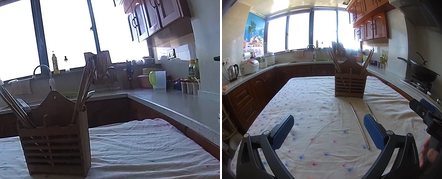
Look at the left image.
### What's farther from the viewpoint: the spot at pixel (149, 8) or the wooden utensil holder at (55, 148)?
The farther one is the spot at pixel (149, 8).

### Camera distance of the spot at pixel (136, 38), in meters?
Approximately 1.911 meters.

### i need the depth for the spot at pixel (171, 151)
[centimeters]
Close to 45.0 centimeters.

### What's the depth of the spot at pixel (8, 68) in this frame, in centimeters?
210.8 centimeters or so.

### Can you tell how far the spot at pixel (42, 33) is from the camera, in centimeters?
Roughly 213.2 centimeters from the viewpoint.

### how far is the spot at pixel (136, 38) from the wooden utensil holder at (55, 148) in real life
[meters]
approx 1.738 meters

